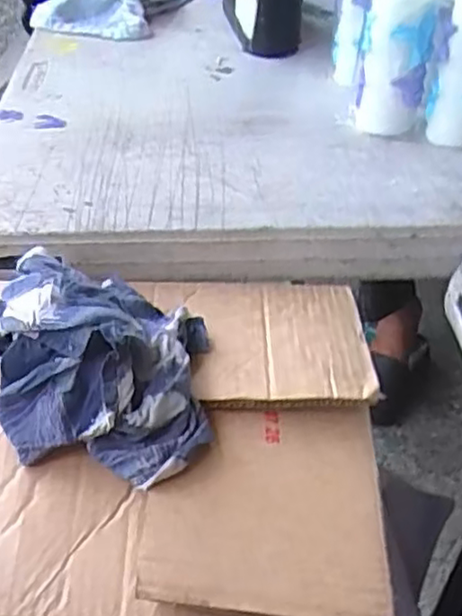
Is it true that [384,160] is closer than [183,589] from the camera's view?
No

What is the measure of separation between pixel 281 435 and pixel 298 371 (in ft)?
0.145

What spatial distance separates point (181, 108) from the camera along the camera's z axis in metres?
0.660

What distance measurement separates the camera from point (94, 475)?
0.382 metres

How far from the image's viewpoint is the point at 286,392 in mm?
411

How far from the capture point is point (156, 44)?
82.4 centimetres

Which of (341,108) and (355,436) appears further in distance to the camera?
(341,108)

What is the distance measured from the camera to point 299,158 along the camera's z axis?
584mm

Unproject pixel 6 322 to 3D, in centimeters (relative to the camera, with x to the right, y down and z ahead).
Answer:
(-13.9, 0.9, 40.3)

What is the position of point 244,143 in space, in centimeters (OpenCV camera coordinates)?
(1.0, -14.3, 60.8)

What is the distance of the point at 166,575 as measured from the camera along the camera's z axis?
328 millimetres

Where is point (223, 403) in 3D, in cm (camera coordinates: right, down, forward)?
(-0.5, 5.9, 41.2)

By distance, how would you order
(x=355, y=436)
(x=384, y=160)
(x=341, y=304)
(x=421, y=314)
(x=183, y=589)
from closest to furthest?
(x=183, y=589) → (x=355, y=436) → (x=341, y=304) → (x=384, y=160) → (x=421, y=314)

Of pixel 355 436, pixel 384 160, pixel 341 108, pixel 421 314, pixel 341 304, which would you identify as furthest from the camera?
pixel 421 314

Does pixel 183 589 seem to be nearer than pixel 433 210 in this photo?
Yes

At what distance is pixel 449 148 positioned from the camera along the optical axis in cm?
59.7

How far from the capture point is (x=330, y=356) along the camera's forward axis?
1.471 feet

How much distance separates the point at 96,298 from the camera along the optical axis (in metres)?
0.409

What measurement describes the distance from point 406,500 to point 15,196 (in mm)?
433

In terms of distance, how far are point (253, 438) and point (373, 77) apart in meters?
0.350

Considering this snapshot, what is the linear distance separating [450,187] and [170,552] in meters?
0.361

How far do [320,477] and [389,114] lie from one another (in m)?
0.363

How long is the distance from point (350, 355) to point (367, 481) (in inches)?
3.46
